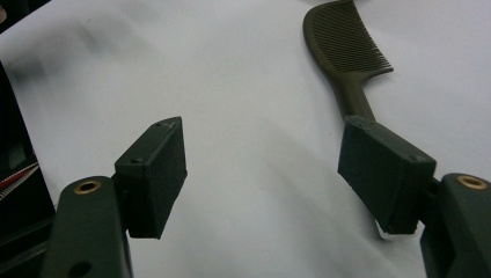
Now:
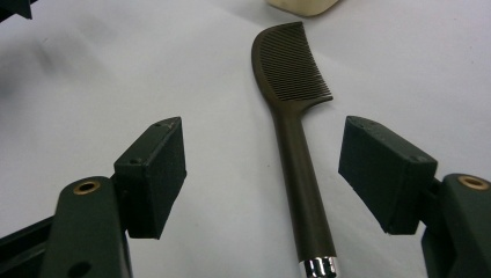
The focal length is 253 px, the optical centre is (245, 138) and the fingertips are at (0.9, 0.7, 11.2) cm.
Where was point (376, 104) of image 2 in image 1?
[439, 76]
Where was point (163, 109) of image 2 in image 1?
[216, 82]
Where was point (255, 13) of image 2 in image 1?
out of view
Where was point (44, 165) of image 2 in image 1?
[100, 136]
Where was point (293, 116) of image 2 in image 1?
[355, 86]
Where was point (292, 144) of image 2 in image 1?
[358, 110]
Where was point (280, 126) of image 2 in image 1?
[342, 96]
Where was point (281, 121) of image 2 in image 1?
[342, 90]
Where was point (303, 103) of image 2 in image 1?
[363, 74]
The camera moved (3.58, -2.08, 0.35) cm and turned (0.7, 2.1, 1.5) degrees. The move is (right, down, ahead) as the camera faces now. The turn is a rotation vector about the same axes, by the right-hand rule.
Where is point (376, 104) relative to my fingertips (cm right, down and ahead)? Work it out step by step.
Same point in image 1: (439, 76)
Lens distortion: small
With the camera's turn undone = (439, 76) rotated by (-0.7, -2.1, -1.5) degrees = (423, 76)
Disparity in x = 423 - 376 = 47 px
Pixels from centre = 423 - 245 = 178 px
Depth = (focal length * move right - pixels from centre * move ahead) / disparity = (253 * 3.58 - 178 * 0.35) / 47 = (905.74 - 62.3) / 47 = 843.44 / 47 = 17.9 cm
Right of the camera: about 9.4 cm
Down from the camera: about -2.4 cm
From the fingertips = (right, down, depth) - fingertips = (9.4, -2.4, 17.9) - (0.9, 0.7, 11.2) = (8.5, -3.1, 6.7) cm
Between the fingers? no
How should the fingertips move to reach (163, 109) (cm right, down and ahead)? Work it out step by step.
Same point in image 1: (216, 82)
Lens distortion: small
With the camera's turn undone = (216, 82) rotated by (-0.7, -2.1, -1.5) degrees = (205, 86)
Disparity in x = 205 - 163 = 42 px
Pixels from centre = 205 - 245 = -40 px
Depth = (focal length * move right - pixels from centre * move ahead) / disparity = (253 * 3.58 - (-40) * 0.35) / 42 = (905.74 - (-14)) / 42 = 919.74 / 42 = 21.9 cm
Right of the camera = (x - centre x) * depth / focal length = (163 - 245) * 21.9 / 253 = -7.1 cm
Down from the camera = (y - centre y) * depth / focal length = (109 - 138) * 21.9 / 253 = -2.5 cm
From the fingertips = (right, down, depth) - fingertips = (-7.1, -2.5, 21.9) - (0.9, 0.7, 11.2) = (-8.0, -3.2, 10.7) cm
Between the fingers? no
